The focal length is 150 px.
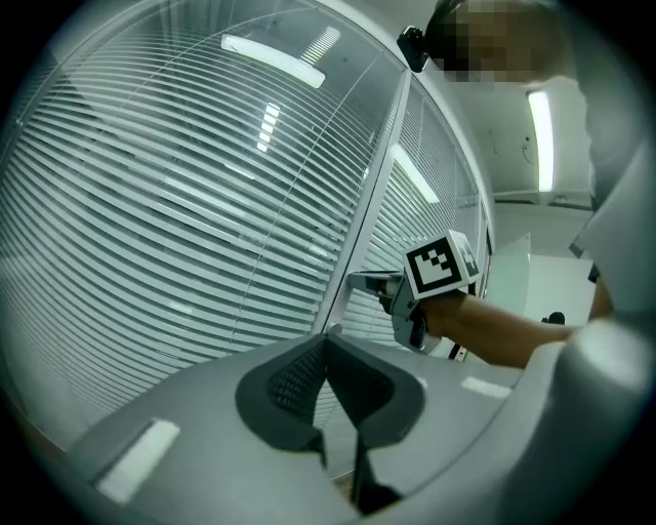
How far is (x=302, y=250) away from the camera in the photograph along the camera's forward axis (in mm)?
294

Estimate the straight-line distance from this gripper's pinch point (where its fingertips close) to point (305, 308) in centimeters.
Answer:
20.1

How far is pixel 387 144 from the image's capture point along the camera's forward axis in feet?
1.145

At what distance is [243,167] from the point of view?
8.69 inches

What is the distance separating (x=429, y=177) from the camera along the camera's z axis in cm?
52.3

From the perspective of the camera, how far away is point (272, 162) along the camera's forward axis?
9.56 inches

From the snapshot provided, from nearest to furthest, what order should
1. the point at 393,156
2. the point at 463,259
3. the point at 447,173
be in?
the point at 463,259 < the point at 393,156 < the point at 447,173

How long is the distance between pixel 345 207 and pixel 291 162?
14.7 cm

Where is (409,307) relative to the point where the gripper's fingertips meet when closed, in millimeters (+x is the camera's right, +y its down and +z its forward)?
(90, 2, 62)

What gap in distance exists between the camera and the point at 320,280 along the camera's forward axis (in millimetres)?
316

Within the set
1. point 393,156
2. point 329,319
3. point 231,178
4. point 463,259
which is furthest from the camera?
point 393,156

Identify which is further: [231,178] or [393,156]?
[393,156]

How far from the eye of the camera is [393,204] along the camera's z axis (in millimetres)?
413

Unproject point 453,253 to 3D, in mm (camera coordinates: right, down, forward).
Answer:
(133, -8, 139)

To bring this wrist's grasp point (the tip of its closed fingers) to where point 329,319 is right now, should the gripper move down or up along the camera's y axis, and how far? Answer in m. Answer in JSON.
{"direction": "down", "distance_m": 0.062}

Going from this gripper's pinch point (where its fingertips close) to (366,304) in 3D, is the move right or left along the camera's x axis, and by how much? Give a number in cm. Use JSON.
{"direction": "right", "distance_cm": 9.2}

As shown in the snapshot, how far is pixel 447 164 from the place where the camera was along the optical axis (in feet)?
2.080

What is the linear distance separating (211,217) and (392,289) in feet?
0.964

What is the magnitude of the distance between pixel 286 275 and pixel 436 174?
74.4 centimetres

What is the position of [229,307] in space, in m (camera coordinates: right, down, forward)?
(-0.166, 0.076, 0.226)

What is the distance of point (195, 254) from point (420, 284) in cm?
31.7

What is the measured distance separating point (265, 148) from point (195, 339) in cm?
35.8

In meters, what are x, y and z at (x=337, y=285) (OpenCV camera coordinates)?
(0.019, 0.049, 0.312)

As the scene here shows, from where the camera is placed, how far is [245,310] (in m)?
0.242

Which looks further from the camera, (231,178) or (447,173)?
(447,173)

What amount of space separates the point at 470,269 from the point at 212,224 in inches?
14.12

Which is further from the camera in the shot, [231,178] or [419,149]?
[419,149]
